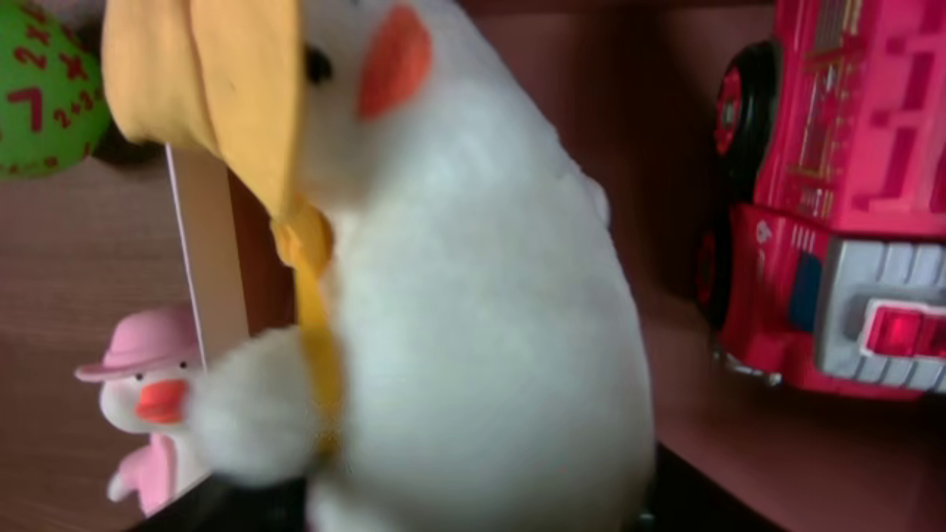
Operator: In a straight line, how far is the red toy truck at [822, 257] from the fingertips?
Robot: 7.5 cm
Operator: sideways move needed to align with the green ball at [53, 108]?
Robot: Left by 14.4 cm
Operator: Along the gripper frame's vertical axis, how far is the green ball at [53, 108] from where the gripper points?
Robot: Up by 5.2 cm
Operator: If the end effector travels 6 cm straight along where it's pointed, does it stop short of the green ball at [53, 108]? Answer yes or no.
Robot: Yes
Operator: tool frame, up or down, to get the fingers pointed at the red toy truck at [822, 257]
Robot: Up
